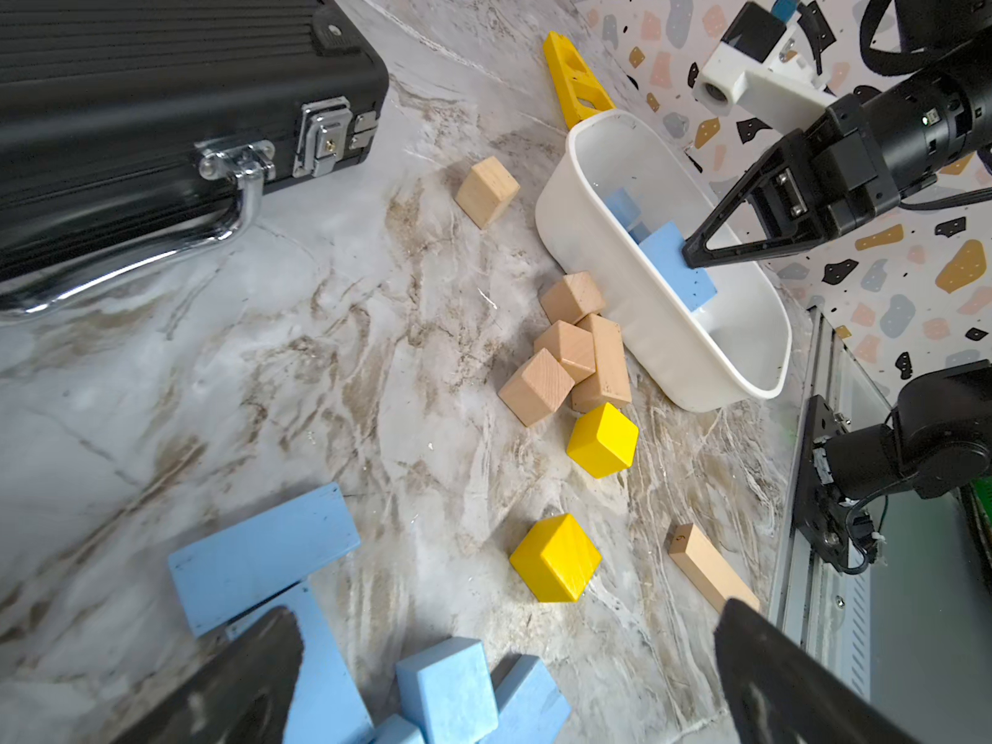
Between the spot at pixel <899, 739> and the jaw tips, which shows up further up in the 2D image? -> the jaw tips
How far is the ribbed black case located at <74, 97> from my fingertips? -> ~20.3 centimeters
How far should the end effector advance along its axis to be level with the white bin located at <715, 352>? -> ~21.1 centimeters
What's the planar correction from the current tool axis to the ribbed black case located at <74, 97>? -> 14.1 centimeters to the left, 10.6 centimeters up
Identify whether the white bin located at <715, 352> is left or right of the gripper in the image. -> right
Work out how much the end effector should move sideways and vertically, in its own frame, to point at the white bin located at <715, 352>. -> 14.6 centimeters to the right, 2.5 centimeters down
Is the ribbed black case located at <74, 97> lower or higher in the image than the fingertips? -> higher
